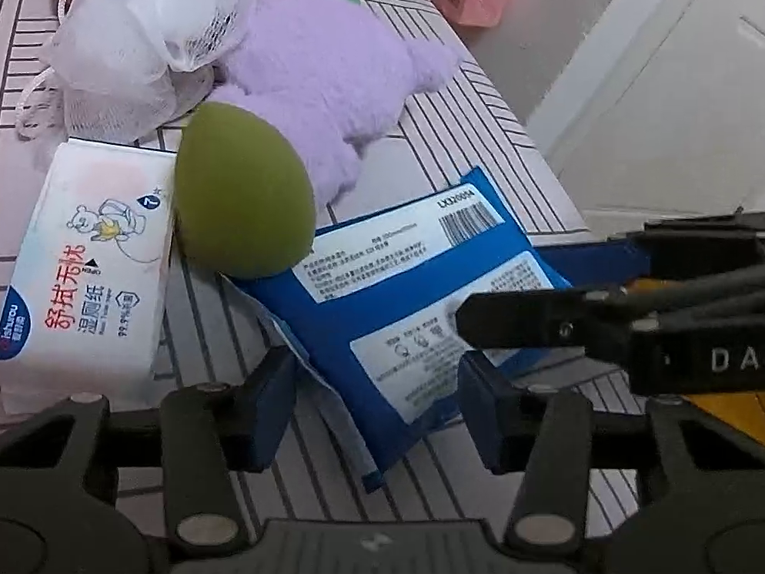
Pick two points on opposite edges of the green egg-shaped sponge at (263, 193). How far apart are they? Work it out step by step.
True size ≈ 4.0 cm
Edges: (174, 183), (314, 199)
Size in pixels = √((314 − 174)² + (199 − 183)²) = 141 px
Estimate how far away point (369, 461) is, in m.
0.154
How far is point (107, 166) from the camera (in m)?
0.164
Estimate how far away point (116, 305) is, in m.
0.137
